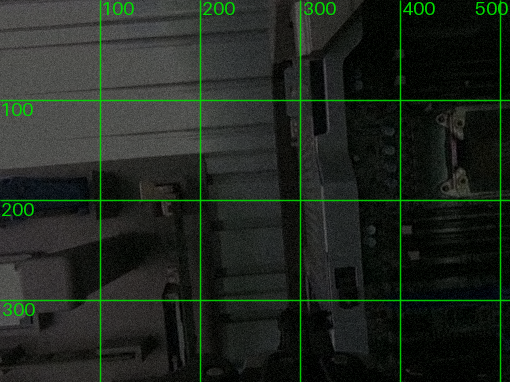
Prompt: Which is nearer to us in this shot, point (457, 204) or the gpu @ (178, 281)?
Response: gpu @ (178, 281)

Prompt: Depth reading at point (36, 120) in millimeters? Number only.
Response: 382

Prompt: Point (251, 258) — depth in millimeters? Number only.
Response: 374

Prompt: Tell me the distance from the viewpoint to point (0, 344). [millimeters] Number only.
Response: 374

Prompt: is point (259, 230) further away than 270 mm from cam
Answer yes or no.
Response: yes

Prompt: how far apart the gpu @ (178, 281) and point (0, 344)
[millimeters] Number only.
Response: 194

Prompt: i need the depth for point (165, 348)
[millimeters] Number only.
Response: 374

